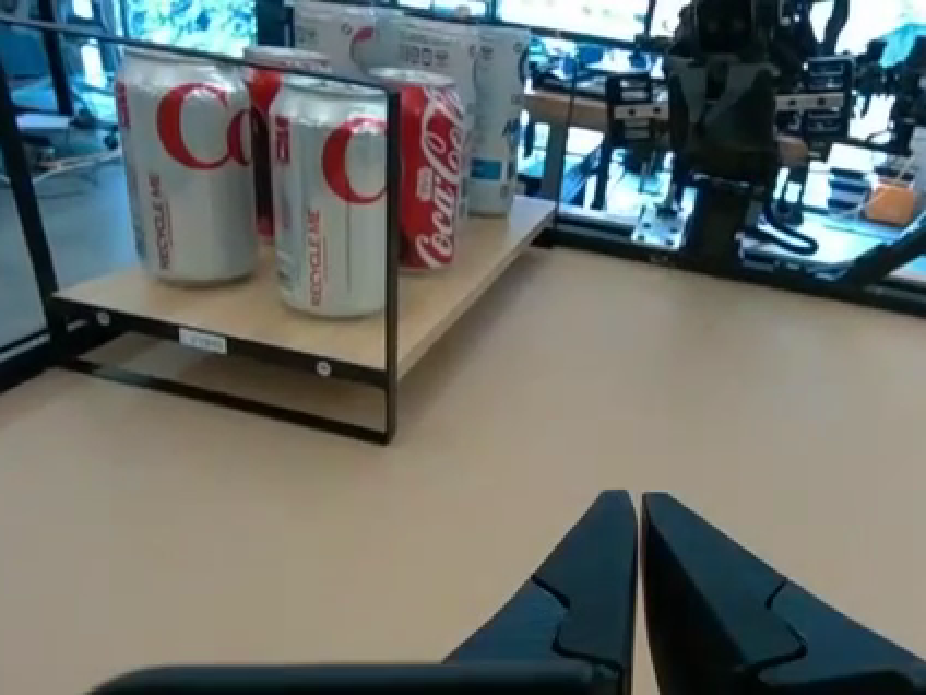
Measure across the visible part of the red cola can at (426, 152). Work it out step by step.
Real span ≈ 12.1 cm
Endpoints: (415, 71), (444, 268)
Span in the image = √((444 - 415)² + (268 - 71)²) = 199 px
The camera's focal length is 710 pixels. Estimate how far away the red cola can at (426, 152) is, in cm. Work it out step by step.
Depth = focal length × real span / span in the image = 710 × 12.1 / 199 = 43.2 cm
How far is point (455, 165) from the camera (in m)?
0.452
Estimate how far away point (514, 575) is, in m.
0.296
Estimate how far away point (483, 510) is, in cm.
33.3
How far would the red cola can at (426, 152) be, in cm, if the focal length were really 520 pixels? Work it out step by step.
Depth = focal length × real span / span in the image = 520 × 12.1 / 199 = 31.6 cm
